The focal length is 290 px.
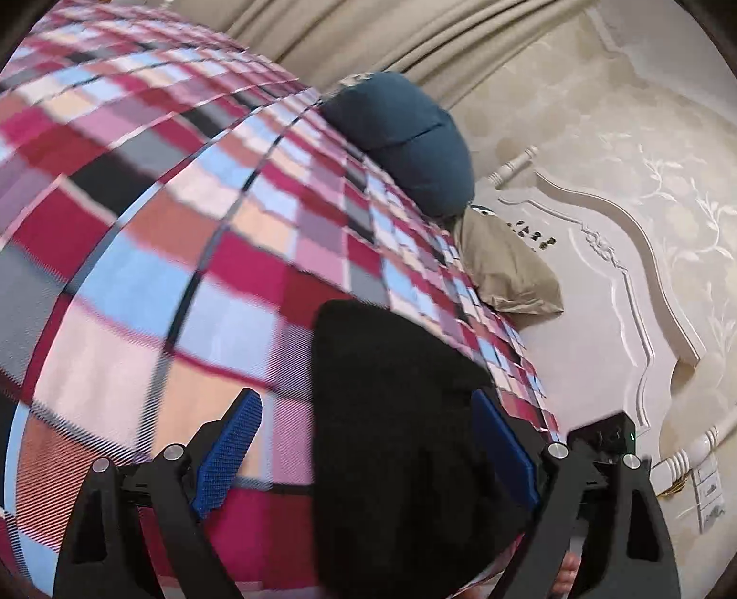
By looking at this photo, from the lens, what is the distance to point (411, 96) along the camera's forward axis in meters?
0.675

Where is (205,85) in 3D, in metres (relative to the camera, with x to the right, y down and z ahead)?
(-0.264, -0.355, 0.326)

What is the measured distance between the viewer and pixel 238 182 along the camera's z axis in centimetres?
26.0

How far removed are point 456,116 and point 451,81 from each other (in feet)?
0.739

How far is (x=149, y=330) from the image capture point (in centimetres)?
12.4

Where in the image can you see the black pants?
(394, 423)

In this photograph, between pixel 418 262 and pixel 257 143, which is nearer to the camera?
pixel 257 143

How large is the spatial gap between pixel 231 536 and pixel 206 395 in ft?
0.252

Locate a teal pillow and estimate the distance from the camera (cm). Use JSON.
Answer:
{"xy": [408, 141], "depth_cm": 72.1}

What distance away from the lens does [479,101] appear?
1.281 meters

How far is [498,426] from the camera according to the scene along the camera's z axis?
8.9cm

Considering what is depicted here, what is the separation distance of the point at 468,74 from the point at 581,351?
1441 millimetres

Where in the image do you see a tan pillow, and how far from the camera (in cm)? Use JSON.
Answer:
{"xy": [503, 270], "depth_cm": 76.5}

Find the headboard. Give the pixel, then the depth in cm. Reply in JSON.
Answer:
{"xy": [604, 279], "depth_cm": 73.0}

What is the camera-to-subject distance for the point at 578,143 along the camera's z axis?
1079mm

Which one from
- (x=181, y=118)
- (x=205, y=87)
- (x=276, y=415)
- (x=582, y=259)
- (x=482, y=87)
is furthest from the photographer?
(x=482, y=87)

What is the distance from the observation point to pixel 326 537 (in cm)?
12.4

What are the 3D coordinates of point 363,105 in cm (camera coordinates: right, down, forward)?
(-1.0, -51.6, 65.2)

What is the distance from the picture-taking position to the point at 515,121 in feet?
4.159

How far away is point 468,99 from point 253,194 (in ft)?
5.210

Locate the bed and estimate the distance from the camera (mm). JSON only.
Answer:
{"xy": [150, 241], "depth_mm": 149}

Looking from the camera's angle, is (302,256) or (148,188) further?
(302,256)
